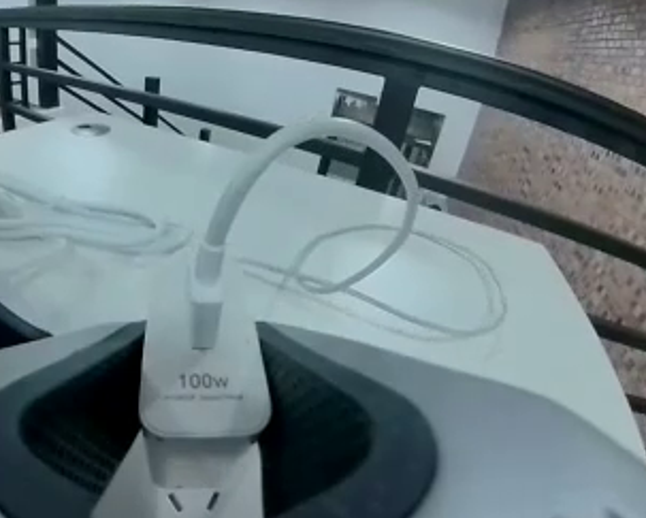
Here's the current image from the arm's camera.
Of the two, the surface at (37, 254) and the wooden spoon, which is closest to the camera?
I don't see any wooden spoon in this image.

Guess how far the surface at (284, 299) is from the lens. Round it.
Around 25 centimetres.

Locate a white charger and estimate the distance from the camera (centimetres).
(207, 393), 8 centimetres

